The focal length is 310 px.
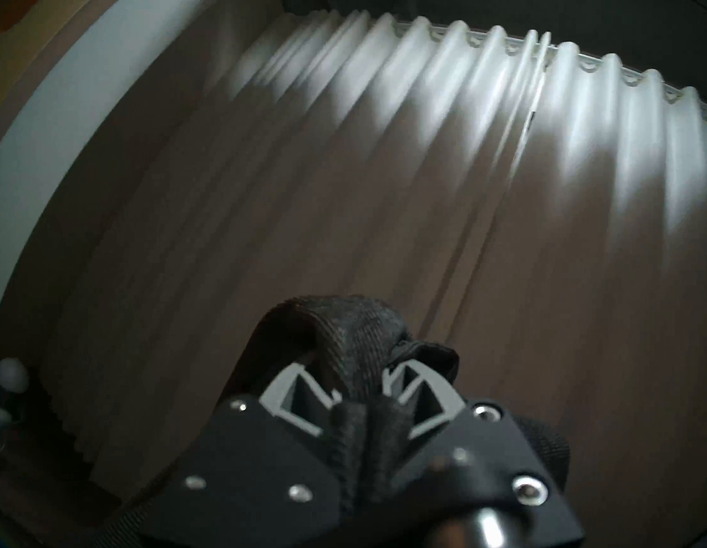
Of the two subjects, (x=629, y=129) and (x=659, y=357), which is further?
(x=629, y=129)

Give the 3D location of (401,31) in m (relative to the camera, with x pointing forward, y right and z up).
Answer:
(1.605, 0.275, 1.410)

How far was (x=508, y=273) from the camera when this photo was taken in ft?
3.297

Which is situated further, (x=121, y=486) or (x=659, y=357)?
(x=121, y=486)

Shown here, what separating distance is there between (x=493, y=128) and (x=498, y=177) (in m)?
0.248

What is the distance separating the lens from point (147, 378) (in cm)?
116.3

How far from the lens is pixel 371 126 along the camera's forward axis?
133.9 centimetres

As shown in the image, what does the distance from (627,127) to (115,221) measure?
256.4 cm

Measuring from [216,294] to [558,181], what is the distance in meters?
1.404

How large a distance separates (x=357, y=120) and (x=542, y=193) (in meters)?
0.847

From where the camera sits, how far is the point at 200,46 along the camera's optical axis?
1.603 meters

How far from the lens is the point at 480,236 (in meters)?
1.044

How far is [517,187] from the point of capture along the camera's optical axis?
109.8cm

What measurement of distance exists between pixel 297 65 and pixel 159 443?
6.340ft

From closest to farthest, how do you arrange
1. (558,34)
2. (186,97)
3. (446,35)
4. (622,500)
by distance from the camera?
1. (622,500)
2. (446,35)
3. (186,97)
4. (558,34)

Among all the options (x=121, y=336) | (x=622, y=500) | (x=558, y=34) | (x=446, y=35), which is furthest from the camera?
(x=558, y=34)

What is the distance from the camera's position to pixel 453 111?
126.2cm

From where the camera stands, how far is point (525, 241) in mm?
1030

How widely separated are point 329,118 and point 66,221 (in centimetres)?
142.6

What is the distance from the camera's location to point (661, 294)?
86.3 cm

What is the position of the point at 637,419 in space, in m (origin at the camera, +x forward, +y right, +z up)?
(0.764, 0.861, -0.454)

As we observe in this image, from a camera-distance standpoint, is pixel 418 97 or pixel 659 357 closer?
pixel 659 357

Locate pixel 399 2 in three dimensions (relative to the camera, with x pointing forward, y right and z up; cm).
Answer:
(330.9, 55.7, 337.2)
